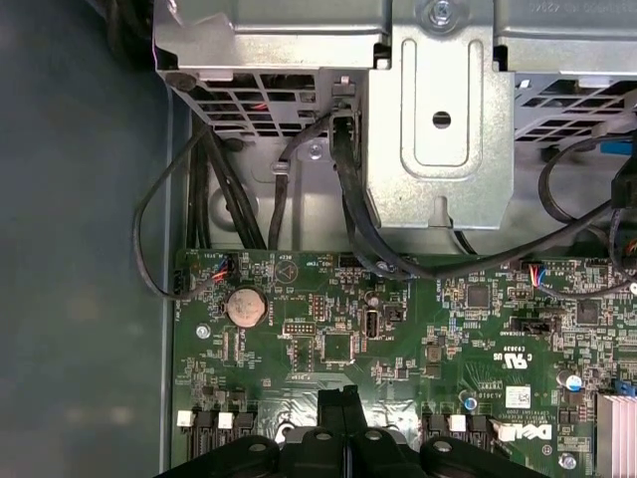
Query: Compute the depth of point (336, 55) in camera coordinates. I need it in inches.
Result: I'd estimate 5.2 in.
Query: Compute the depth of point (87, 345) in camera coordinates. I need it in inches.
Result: I'd estimate 5.5 in.
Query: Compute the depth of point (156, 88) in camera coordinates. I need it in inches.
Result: I'd estimate 7.5 in.
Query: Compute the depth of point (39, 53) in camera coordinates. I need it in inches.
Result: I'd estimate 4.5 in.
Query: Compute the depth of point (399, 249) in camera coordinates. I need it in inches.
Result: I'd estimate 8.7 in.
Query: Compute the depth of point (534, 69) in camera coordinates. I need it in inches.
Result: I'd estimate 5.1 in.
